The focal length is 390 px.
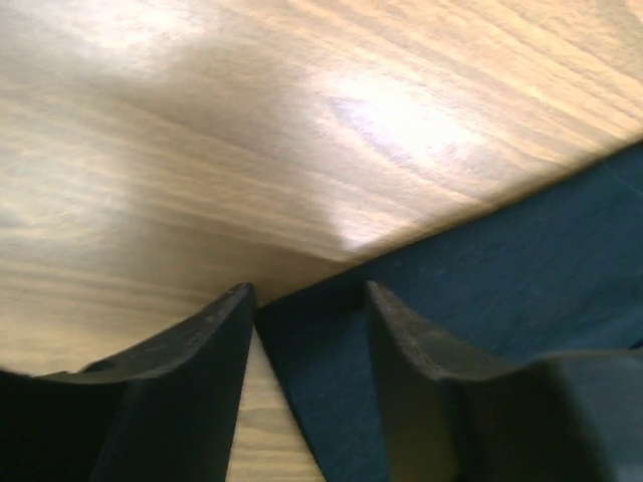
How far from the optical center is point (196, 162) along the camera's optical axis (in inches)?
5.03

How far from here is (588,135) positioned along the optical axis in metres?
0.172

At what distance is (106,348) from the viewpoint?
0.141 metres

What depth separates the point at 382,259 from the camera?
0.161 metres

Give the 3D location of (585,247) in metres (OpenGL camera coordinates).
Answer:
(0.128, 0.000, -0.191)

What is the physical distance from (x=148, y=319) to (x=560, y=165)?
183 mm

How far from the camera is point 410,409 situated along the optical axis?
0.074 m

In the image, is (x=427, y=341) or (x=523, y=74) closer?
(x=427, y=341)

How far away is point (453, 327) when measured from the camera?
18.4 cm

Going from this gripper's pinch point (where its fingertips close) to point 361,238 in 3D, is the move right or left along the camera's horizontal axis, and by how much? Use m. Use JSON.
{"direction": "right", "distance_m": 0.020}

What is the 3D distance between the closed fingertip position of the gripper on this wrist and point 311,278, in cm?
0.7

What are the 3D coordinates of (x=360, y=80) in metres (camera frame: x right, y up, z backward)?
(0.012, 0.057, -0.134)

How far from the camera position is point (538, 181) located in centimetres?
17.3

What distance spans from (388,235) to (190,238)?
0.249ft

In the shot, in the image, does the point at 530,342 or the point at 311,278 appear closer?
the point at 311,278

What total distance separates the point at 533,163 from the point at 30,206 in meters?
0.188

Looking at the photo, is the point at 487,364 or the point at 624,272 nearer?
the point at 487,364

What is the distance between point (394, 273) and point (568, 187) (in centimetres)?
9.1

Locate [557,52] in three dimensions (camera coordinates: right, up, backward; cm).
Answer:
(9.1, 7.6, -15.3)

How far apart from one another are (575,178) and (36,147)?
20.7cm

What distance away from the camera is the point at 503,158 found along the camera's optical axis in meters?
0.163

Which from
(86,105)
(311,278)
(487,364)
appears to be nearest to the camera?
(487,364)

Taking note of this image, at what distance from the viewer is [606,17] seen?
0.504 ft

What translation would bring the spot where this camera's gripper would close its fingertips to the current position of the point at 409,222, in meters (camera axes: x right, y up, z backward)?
(0.040, 0.026, -0.011)

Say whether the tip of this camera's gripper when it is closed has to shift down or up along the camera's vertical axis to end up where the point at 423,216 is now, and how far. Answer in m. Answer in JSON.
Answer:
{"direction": "up", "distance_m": 0.029}

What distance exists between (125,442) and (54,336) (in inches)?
3.89

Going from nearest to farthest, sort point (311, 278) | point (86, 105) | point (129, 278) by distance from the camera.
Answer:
1. point (86, 105)
2. point (129, 278)
3. point (311, 278)
